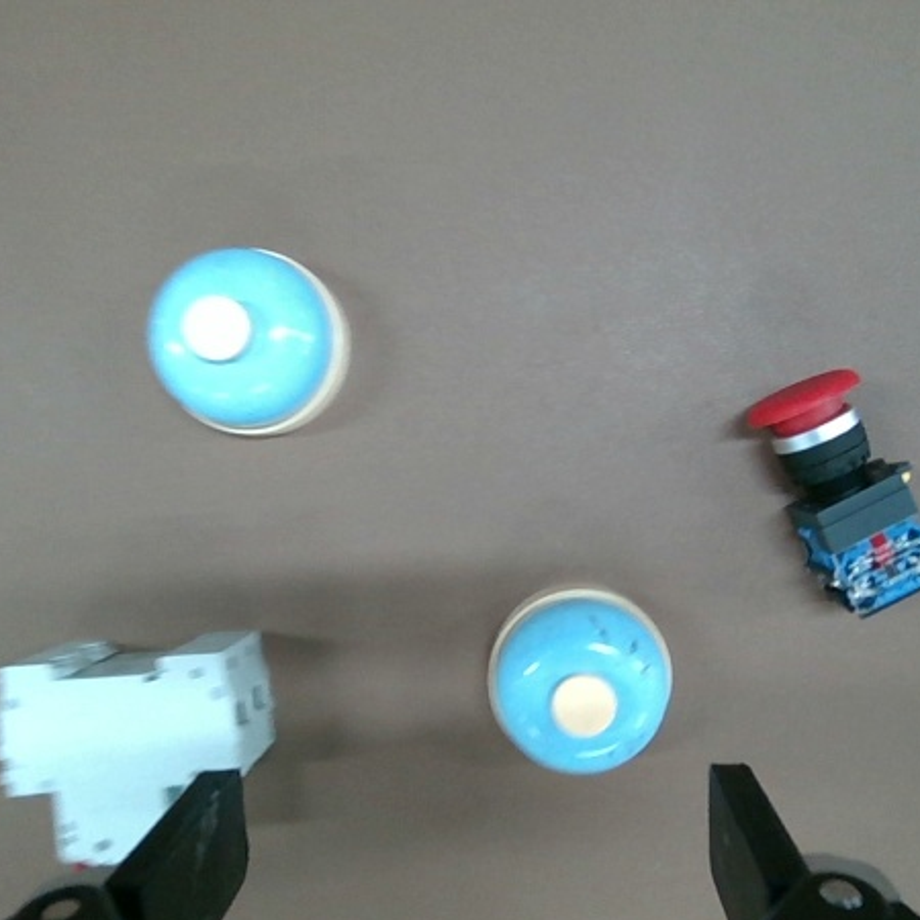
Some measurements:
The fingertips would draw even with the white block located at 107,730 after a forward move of 3.5 in.
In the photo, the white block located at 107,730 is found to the left of the gripper.
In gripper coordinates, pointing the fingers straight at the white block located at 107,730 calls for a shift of 4.9 in left and 1.1 in down.
